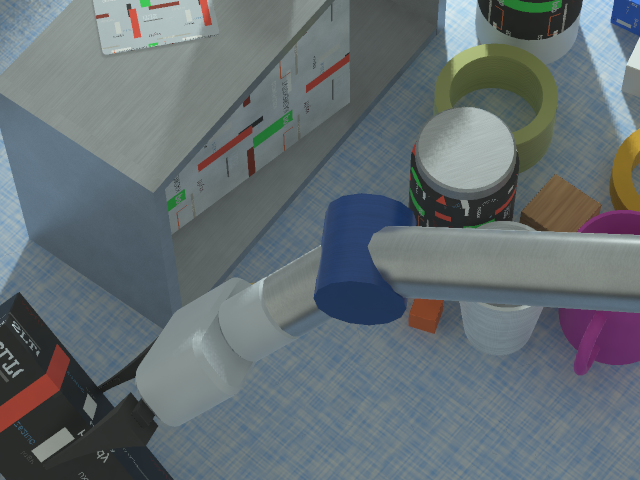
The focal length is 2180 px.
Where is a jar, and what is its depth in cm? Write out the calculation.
Position in the image: (463, 170)
Edges: (410, 165), (518, 169)
Size in pixels = sqrt((518 - 410)^2 + (169 - 165)^2) = 108 px
Real size: about 8.1 cm
Depth = focal length * real size / size in pixels = 2180 * 8.1 / 108 = 163.5 cm
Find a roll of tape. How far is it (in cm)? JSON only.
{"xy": [508, 76], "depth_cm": 180.7}
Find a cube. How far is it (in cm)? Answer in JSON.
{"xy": [425, 314], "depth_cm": 169.8}
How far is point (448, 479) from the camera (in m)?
1.654
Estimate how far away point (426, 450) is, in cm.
166.6
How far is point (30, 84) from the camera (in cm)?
156.6
